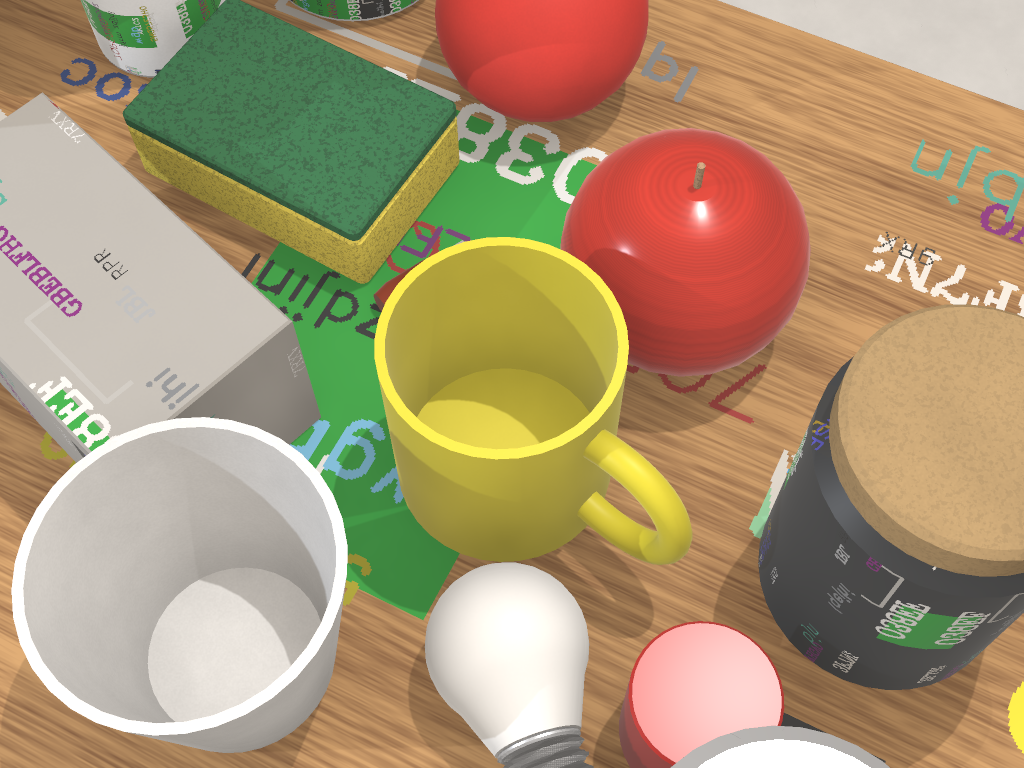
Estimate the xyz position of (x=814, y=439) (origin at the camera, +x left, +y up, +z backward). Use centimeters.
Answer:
(-7.9, -1.5, -34.9)

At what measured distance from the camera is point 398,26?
539mm

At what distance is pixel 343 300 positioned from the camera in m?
0.479

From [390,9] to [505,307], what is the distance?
0.566ft

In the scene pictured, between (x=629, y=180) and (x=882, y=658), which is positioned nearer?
(x=882, y=658)

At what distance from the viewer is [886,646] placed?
373mm

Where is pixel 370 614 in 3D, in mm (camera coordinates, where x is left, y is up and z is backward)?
(45, -74, -425)

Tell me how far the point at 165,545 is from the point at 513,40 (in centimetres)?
20.6

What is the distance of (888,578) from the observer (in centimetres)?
33.6

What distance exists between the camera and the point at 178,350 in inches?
15.50

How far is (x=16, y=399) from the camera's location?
0.459 meters

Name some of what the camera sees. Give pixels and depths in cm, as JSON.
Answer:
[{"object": "mug", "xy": [512, 384], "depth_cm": 45.9}, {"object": "cup", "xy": [186, 585], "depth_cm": 42.5}]

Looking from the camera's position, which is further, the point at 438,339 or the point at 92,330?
the point at 438,339

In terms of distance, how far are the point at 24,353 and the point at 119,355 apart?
2.8 centimetres

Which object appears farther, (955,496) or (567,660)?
(567,660)

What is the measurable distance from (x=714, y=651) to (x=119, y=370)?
0.190 metres

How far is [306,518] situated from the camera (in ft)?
1.248

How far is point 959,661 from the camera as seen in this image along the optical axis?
0.388m
